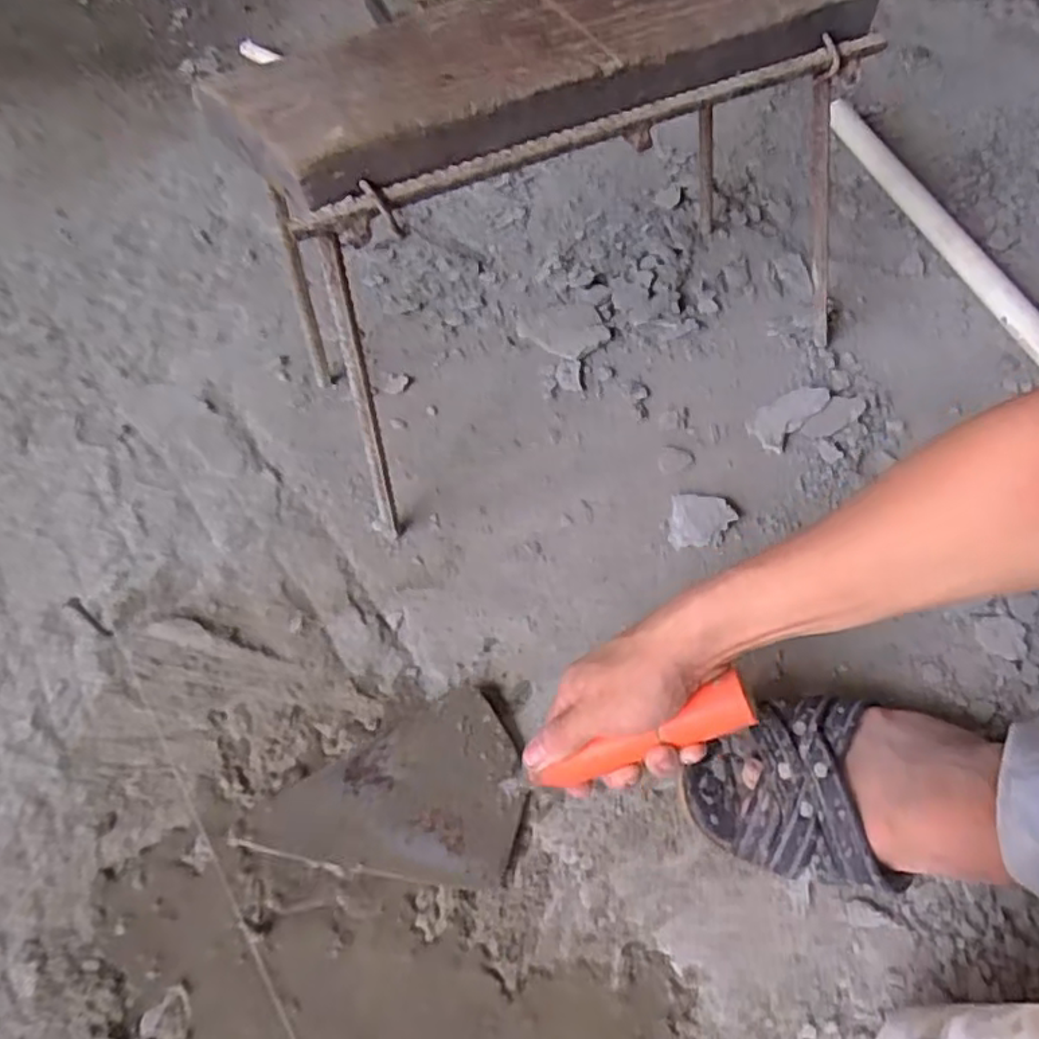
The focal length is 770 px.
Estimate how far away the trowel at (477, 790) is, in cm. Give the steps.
Endpoints: (240, 842), (752, 708)
Actual span ~ 32.3 cm
Apparent span = sqrt((752 - 240)**2 + (842 - 708)**2) = 529 px
Distance = focal length * actual span / apparent span = 770 * 32.3 / 529 = 47.0 cm
